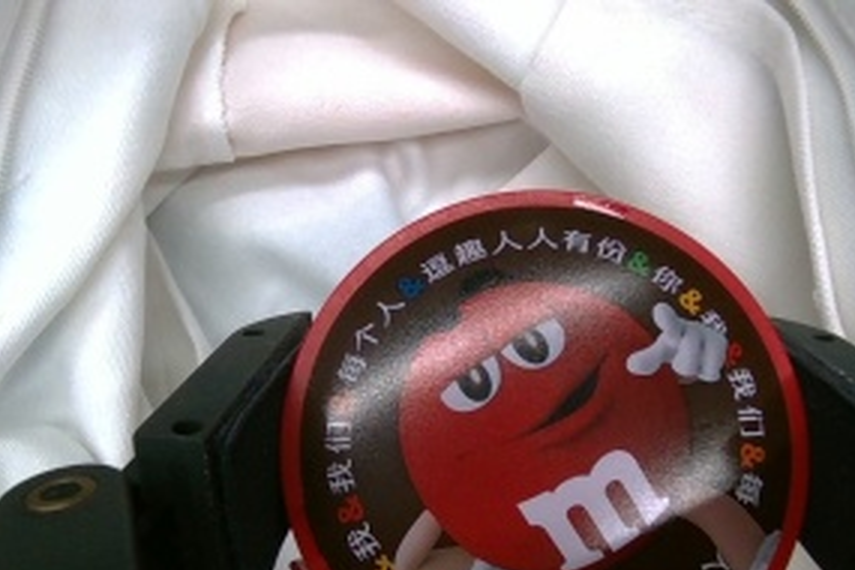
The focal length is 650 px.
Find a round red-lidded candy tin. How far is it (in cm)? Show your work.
Location: (544, 427)
Edge pixels: (283, 454), (805, 454)
Apparent size = 805 - 283 = 522 px
Physical size ≈ 5.7 cm
Depth = focal length * physical size / apparent size = 650 * 5.7 / 522 = 7.1 cm
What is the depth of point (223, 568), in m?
0.069
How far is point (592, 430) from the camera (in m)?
0.069
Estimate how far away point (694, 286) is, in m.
0.073
